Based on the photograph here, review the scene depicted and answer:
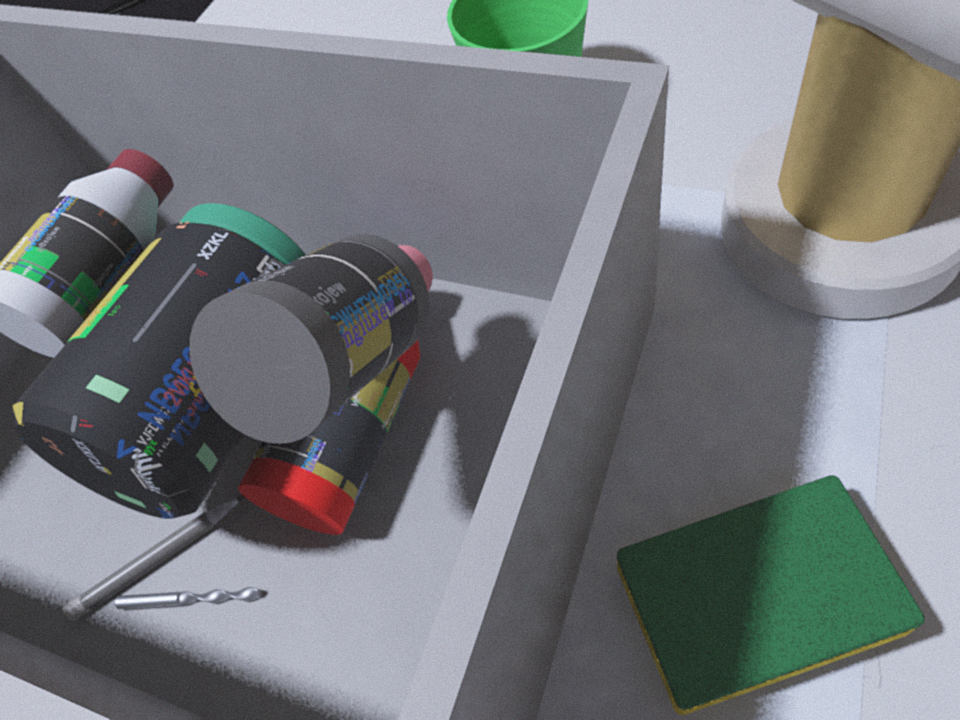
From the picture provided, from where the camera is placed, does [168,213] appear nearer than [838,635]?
No

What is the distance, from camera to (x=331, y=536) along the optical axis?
40.7cm

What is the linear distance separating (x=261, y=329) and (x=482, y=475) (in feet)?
0.573

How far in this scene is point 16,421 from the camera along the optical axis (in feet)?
1.058

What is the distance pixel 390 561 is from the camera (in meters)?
0.395

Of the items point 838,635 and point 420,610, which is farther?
point 420,610

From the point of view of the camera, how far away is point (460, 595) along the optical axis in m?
0.212

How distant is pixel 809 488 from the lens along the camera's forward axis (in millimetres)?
359

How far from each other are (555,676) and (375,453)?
0.462 ft

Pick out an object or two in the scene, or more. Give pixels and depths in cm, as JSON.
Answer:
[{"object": "jar", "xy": [140, 370], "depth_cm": 31.8}, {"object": "bottle", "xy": [80, 251], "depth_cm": 35.3}]

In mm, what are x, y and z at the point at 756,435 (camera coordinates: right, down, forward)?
(146, 40, 402)

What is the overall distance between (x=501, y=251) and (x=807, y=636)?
248 mm

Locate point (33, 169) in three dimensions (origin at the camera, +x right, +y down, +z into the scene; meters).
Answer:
(-0.283, -0.121, 0.484)

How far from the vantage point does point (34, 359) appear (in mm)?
507

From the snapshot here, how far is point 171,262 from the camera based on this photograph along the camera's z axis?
349 millimetres

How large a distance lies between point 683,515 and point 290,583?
0.674ft

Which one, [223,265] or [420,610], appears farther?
[420,610]

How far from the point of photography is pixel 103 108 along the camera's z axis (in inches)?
17.83
